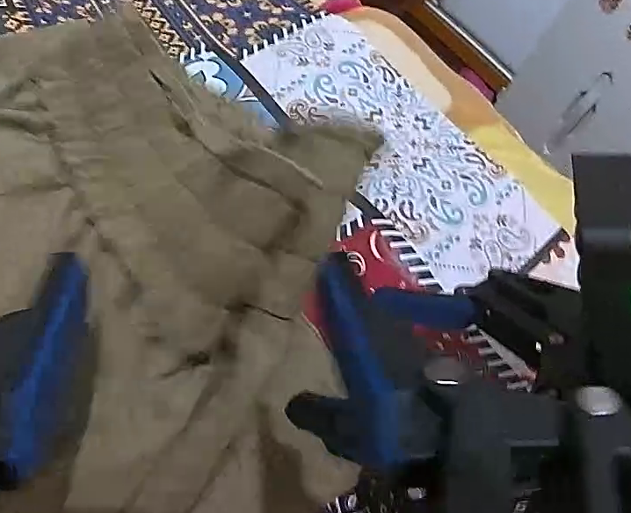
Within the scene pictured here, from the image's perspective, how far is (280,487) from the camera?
0.197 meters

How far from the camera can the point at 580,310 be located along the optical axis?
239mm

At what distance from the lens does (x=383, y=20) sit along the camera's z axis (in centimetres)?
44.8

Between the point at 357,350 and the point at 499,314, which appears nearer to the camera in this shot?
the point at 357,350

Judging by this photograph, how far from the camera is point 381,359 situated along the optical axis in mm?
92

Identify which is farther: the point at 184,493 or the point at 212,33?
the point at 212,33

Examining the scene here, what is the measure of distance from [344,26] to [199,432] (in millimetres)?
352

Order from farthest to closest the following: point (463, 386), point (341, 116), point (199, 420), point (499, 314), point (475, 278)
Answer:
1. point (341, 116)
2. point (475, 278)
3. point (499, 314)
4. point (199, 420)
5. point (463, 386)

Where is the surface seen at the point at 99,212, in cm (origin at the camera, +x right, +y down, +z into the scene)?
(-9.6, -1.8, 22.7)

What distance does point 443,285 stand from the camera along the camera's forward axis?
1.126ft

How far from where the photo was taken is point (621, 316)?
14.6cm

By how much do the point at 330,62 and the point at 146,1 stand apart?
18.8 centimetres

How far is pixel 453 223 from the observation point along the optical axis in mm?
361

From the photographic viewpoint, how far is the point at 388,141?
391 millimetres

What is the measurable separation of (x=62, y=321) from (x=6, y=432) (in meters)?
0.031

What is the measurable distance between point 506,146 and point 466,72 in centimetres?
112.5

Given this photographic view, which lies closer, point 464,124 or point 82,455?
point 82,455

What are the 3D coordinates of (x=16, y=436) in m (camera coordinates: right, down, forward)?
(-0.042, 0.029, 0.069)

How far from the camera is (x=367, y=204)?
36.5 cm

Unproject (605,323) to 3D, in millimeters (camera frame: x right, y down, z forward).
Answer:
(90, 25, 149)

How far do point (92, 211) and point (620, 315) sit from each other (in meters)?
0.212

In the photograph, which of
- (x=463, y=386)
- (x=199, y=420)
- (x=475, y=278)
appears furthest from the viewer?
(x=475, y=278)

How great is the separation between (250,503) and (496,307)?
0.144m
